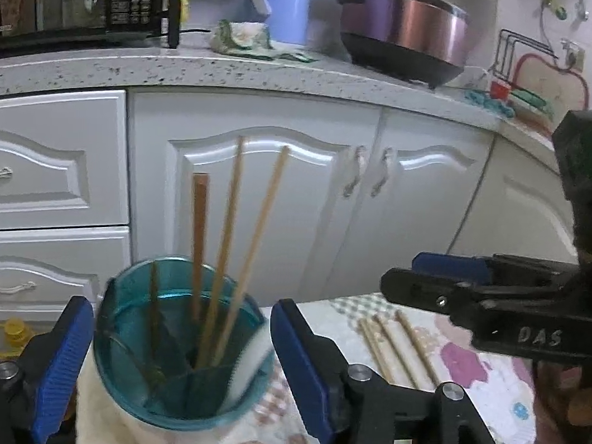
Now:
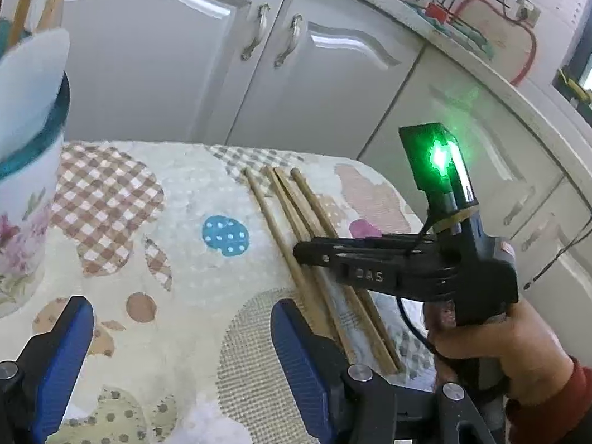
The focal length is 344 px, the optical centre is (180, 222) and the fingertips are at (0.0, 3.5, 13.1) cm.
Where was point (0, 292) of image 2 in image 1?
[203, 442]
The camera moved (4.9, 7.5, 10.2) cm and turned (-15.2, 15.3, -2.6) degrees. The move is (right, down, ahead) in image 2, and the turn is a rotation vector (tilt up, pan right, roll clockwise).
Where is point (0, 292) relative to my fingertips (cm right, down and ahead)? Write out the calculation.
Match in image 1: (203, 442)
Lens distortion: too large to triangulate
Depth by eye: about 16.2 cm
Right of the camera: about -9.5 cm
Down from the camera: about 3.7 cm
From the fingertips = (right, down, depth) - fingertips = (-9.5, 3.7, 16.2) - (0.0, 3.5, 13.1) = (-9.5, 0.2, 3.1) cm
Between the fingers? no
